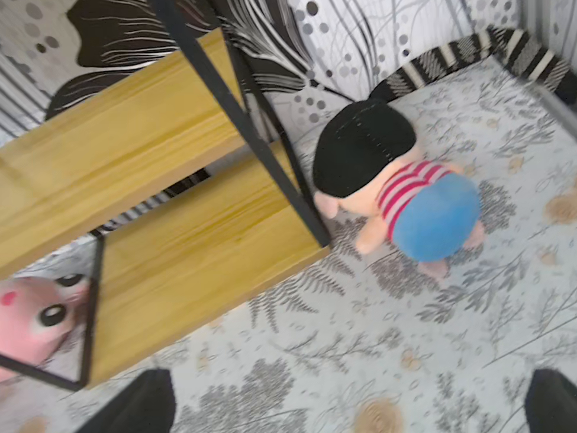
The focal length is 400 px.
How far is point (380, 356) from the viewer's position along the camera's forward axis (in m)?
0.348

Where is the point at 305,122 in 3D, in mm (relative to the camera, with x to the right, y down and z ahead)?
(27, -125, 551)

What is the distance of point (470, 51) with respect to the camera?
467mm

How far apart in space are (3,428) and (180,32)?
46.0cm

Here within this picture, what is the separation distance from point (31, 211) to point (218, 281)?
7.16 inches

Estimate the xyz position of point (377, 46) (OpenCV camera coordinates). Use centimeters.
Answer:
(11.6, -20.4, 47.9)

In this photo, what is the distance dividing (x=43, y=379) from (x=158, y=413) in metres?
0.403

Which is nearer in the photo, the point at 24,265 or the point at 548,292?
the point at 548,292

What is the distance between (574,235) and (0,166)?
57.5 cm

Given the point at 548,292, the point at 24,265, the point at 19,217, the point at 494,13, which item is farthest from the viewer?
the point at 494,13

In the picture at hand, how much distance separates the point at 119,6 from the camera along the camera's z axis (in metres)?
0.450

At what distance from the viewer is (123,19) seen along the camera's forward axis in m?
0.460

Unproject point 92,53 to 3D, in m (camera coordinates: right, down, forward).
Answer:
(-0.223, -0.179, 0.483)

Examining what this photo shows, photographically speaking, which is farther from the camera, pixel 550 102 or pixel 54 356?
pixel 54 356

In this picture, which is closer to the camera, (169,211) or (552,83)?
(552,83)

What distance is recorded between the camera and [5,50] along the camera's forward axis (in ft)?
1.567

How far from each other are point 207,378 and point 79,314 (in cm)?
21.4

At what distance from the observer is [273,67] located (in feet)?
1.620

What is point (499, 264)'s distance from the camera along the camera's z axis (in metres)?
0.338

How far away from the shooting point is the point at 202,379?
421 millimetres

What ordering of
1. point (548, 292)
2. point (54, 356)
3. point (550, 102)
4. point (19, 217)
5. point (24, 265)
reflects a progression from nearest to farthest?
point (548, 292), point (24, 265), point (19, 217), point (550, 102), point (54, 356)

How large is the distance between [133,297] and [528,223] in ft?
1.447

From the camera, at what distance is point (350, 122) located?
375 mm
